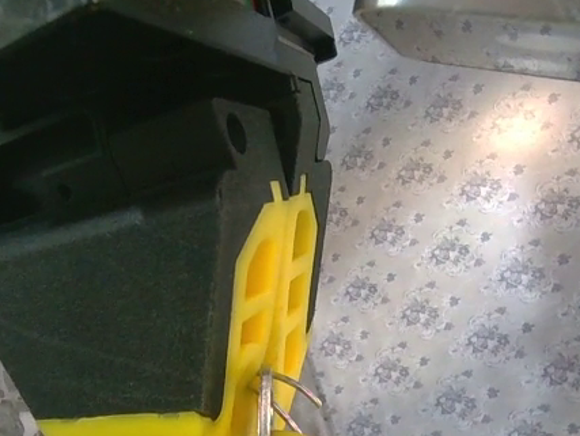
Which of the surface at column 56, row 348 and the surface at column 334, row 212 is at the greater distance from the camera?
Looks like the surface at column 334, row 212.

Can you measure the surface at column 114, row 288 to the surface at column 334, row 212?
Roughly 703mm.

Depth of the surface at column 382, row 311 from the viewer?
717mm or so.

How far off is the surface at column 364, row 284 from whoever took this picture?
736mm.

Estimate the camera's range to the surface at column 288, row 79.
Roughly 95mm from the viewpoint.

Compared with the surface at column 360, row 90, is the surface at column 114, row 288 farther from the camera? Answer yes or no.
No.

